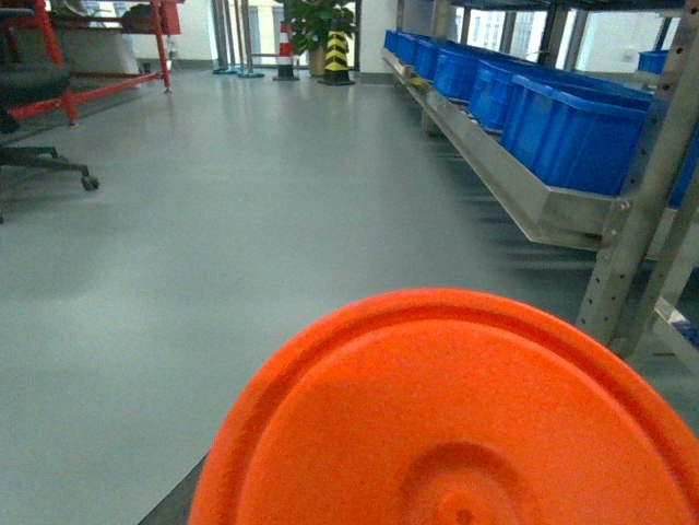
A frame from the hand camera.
<question>Judging by depth only, is pixel (631, 270) nearer to the viewer than the large round orange plastic disc at (459, 428)?</question>
<answer>No.</answer>
<question>Is it pixel (359, 415) or pixel (452, 106) that's farther from the camera?</question>
<answer>Pixel (452, 106).</answer>
<question>What's the straight distance from pixel (604, 199) over to the large round orange plastic disc at (459, 428)? A rough figure will do.</question>
<answer>Roughly 86 cm.</answer>
<question>what is distance between pixel (668, 263) and pixel (631, 270)
A rough figure will do.</question>
<answer>Roughly 7 cm.</answer>
